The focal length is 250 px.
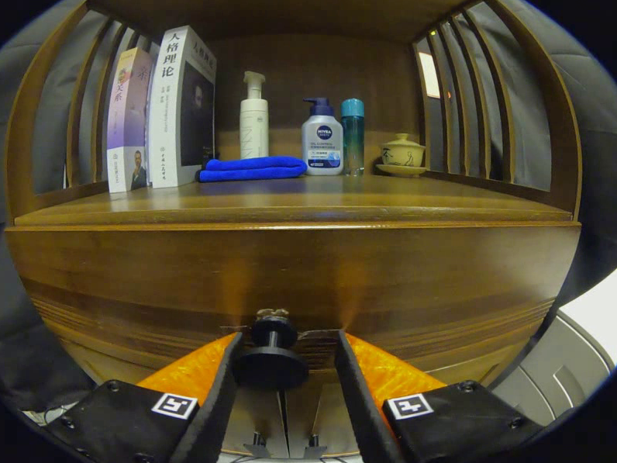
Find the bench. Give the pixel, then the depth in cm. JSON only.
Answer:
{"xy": [290, 208], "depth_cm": 12.9}

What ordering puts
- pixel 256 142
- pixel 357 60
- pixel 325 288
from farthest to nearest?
pixel 357 60, pixel 256 142, pixel 325 288

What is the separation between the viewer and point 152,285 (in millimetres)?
129

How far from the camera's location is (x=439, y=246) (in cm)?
12.9

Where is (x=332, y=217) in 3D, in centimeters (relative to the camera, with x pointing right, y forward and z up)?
(1.2, 12.7, 0.8)

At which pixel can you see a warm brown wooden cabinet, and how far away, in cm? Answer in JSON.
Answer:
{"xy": [290, 274], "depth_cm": 13.0}

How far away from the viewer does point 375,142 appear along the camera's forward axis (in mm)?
443

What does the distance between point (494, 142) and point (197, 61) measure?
42.4 centimetres

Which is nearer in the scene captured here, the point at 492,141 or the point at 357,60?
the point at 492,141

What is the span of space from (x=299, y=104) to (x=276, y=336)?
1.464 ft

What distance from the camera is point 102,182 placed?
262 millimetres

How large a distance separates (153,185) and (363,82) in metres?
0.426

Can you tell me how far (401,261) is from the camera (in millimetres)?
131

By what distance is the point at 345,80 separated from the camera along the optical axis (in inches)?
15.95

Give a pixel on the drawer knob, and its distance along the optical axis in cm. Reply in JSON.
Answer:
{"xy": [272, 351], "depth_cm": 10.6}

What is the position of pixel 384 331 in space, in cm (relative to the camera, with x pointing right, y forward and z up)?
(4.9, 14.7, -7.3)

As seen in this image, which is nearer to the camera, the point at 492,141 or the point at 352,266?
the point at 352,266

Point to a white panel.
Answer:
[608,312]

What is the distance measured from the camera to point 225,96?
401 mm

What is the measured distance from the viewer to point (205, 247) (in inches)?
4.86

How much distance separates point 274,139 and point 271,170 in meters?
0.172
